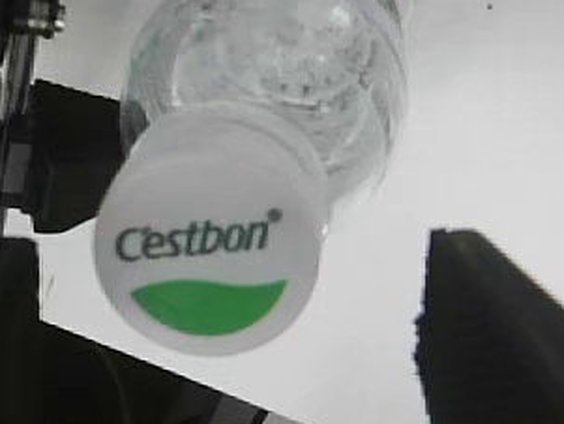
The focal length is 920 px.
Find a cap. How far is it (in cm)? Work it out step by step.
Position in the image: (208, 257)
Endpoints: (165, 346), (266, 110)
Apparent size = √((266 − 165)² + (346 − 110)²) = 257 px
True size ≈ 3.6 cm
Distance = focal length × true size / apparent size = 920 × 3.6 / 257 = 12.9 cm
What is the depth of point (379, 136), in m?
0.194
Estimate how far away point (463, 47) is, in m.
0.292
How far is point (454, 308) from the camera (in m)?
0.104
